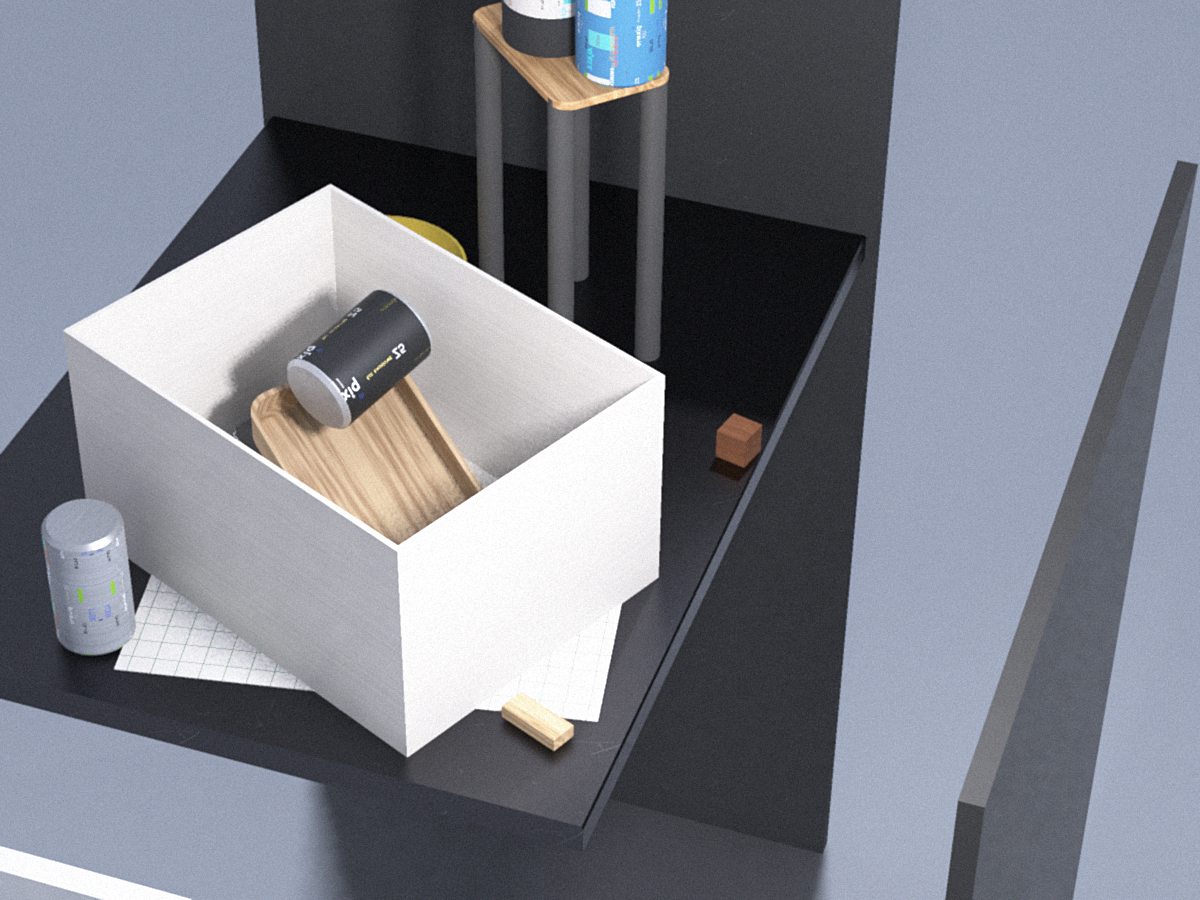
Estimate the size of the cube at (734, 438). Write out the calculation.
Actual span ≈ 4.3 cm
Endpoints: (717, 432), (760, 449)
Apparent span = √((760 − 717)² + (449 − 432)²) = 46 px
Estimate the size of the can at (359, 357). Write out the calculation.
Actual span ≈ 12.5 cm
Endpoints: (304, 406), (414, 310)
Apparent span = √((414 − 304)² + (406 − 310)²) = 146 px
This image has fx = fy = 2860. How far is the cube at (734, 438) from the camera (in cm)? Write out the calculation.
Depth = focal length × actual span ÷ apparent span = 2860 × 4.3 ÷ 46 = 267.3 cm
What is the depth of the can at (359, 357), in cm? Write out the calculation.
Depth = focal length × actual span ÷ apparent span = 2860 × 12.5 ÷ 146 = 244.9 cm
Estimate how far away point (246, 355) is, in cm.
255.0
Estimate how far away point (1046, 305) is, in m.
4.302
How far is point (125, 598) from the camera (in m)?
2.363
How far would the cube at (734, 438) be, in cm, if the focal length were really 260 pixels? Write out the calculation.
Depth = focal length × actual span ÷ apparent span = 260 × 4.3 ÷ 46 = 24.3 cm
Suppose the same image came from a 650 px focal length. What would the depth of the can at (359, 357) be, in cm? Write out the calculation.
Depth = focal length × actual span ÷ apparent span = 650 × 12.5 ÷ 146 = 55.7 cm
